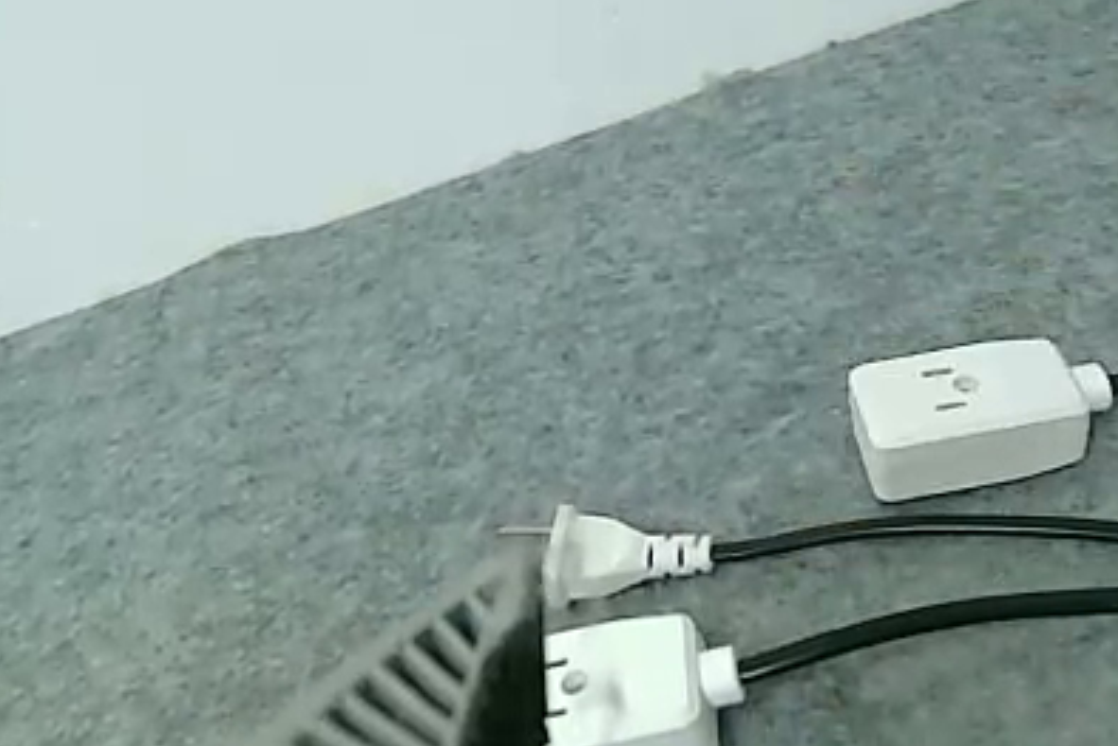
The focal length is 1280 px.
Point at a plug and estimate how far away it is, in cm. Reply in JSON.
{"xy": [966, 415], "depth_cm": 28.1}
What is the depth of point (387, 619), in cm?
30.8
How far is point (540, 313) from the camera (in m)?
0.392
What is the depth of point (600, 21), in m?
0.457
